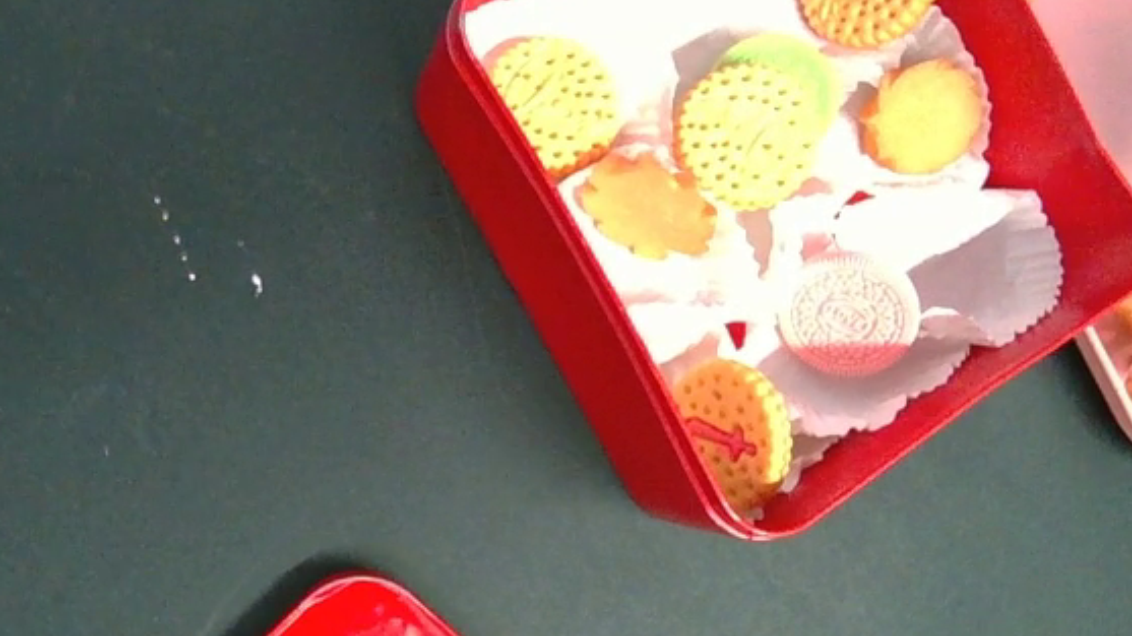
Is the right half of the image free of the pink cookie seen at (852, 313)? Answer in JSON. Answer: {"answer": "no"}
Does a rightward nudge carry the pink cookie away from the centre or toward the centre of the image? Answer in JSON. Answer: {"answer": "away from the centre"}
